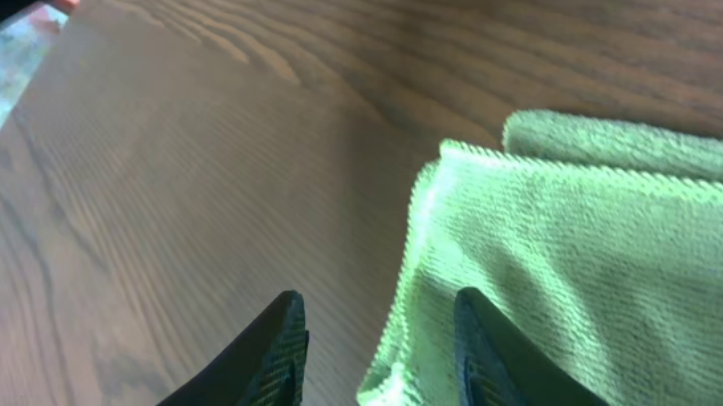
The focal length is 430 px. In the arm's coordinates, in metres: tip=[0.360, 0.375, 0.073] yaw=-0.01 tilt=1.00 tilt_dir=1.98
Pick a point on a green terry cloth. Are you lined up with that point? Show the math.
Green terry cloth: at (620, 228)
Going straight down, the gripper lands at: (491, 341)
Offset right in the picture ≈ 0.049 m
Offset up in the picture ≈ 0.032 m
Picture right, in the arm's axes = (cos(yaw), sin(yaw)) = (cos(-0.01), sin(-0.01)) = (1.000, -0.010)
Picture up, in the arm's axes = (-sin(yaw), cos(yaw)) = (0.010, 1.000)
Move = offset right × picture right + offset up × picture up = 0.049 × (1.000, -0.010) + 0.032 × (0.010, 1.000) = (0.049, 0.032) m
New position = tip + move = (0.360, 0.375) + (0.049, 0.032) = (0.409, 0.407) m
Distance to move = √(0.049² + 0.032²) = 0.059 m
Lined up (within 0.02 m)? 0.059 ≥ 0.02, so no
